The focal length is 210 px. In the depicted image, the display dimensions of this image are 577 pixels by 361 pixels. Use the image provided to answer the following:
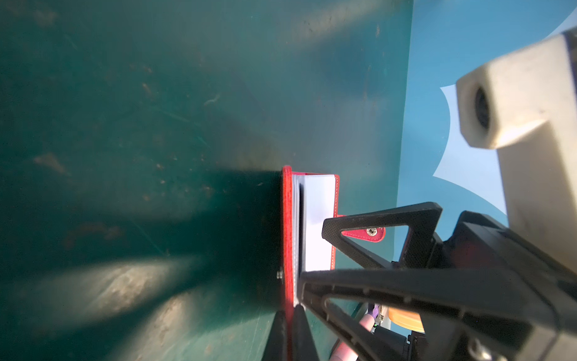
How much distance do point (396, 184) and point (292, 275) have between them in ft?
1.633

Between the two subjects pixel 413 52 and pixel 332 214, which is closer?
pixel 332 214

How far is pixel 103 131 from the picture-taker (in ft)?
0.231

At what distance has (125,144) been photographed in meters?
0.075

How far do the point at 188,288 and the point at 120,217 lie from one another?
44 mm

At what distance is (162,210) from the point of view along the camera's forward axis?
0.284ft

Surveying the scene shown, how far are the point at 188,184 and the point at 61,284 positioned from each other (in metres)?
0.049

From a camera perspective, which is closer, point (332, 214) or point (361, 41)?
point (332, 214)

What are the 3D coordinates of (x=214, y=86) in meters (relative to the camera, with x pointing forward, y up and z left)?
(0.102, 0.042, 0.036)

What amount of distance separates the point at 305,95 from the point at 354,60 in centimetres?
11.4

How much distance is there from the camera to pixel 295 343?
0.069 meters

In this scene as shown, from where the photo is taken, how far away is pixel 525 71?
76 mm

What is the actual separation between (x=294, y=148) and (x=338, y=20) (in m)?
0.133

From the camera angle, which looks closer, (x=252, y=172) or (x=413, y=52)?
(x=252, y=172)

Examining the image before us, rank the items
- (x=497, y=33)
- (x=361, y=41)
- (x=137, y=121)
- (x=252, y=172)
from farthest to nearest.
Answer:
(x=497, y=33) > (x=361, y=41) > (x=252, y=172) > (x=137, y=121)

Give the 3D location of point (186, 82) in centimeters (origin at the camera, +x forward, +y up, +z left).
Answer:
(9.2, 3.9, 4.4)

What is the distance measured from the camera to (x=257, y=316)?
0.137 metres

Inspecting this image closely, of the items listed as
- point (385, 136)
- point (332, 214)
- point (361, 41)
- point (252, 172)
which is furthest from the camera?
point (385, 136)

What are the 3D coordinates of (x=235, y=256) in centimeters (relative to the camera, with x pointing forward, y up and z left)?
(11.9, -4.1, 3.1)

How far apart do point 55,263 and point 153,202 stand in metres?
0.031

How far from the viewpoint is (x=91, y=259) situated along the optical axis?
0.227ft

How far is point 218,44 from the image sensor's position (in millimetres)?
103

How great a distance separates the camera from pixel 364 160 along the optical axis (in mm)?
295
